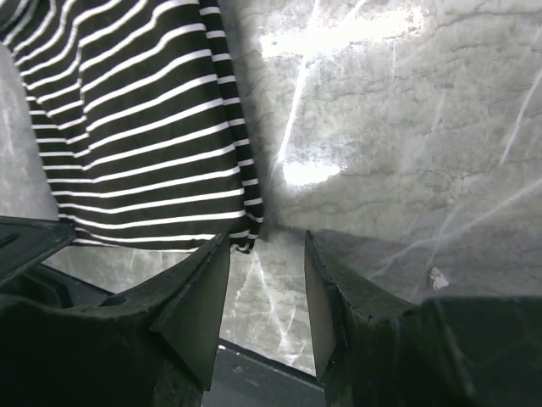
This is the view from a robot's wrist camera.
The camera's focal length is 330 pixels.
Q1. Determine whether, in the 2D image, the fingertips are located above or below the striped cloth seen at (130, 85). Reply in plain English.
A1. The fingertips appear below the striped cloth seen at (130, 85) in the 2D image.

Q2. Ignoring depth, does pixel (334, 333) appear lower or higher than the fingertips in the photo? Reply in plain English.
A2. Pixel (334, 333) is lower in the photo.

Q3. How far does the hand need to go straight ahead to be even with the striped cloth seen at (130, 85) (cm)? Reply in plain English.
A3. Along the gripper's pointing direction, the striped cloth seen at (130, 85) lies ahead of the fingertips by 6.4 cm.

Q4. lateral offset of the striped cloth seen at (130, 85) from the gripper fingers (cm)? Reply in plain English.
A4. Seen from the wrist camera, the striped cloth seen at (130, 85) is offset from the fingertips by 6.7 cm to the left.

